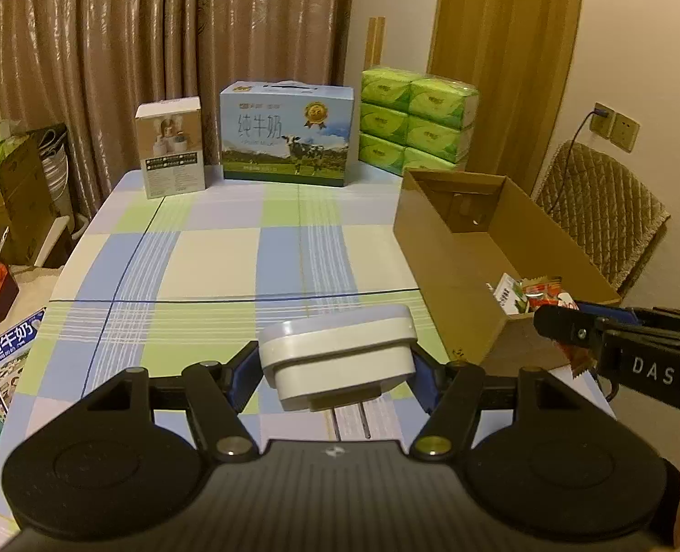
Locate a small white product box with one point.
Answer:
[173,147]

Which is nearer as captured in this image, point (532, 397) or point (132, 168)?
point (532, 397)

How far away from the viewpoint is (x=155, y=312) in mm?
414

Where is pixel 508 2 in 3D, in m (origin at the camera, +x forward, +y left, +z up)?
(0.581, -0.439, 0.698)

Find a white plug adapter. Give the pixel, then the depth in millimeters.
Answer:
(339,357), 118 millimeters

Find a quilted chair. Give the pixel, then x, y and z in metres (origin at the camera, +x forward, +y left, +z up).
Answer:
(599, 208), at (0.707, -0.696, 0.173)

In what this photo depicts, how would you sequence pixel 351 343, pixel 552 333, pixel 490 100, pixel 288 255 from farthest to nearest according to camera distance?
pixel 490 100, pixel 288 255, pixel 552 333, pixel 351 343

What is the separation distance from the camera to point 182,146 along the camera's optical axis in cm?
58.1

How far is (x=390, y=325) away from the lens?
0.122 m

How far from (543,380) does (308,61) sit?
159.2 cm

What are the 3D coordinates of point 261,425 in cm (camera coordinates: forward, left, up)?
(32.0, 8.0, -15.4)

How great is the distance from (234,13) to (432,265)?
1382 mm

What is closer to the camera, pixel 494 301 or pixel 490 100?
pixel 494 301

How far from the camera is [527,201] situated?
19.91 inches

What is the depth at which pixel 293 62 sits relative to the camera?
131.3cm

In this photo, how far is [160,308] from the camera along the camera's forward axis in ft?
1.379

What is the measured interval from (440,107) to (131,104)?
1.377m

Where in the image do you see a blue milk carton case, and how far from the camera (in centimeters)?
(289, 136), 64.6 centimeters

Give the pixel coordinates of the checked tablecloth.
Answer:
(216, 259)

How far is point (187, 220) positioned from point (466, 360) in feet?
1.699

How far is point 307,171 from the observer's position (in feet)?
2.291

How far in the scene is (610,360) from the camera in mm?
111
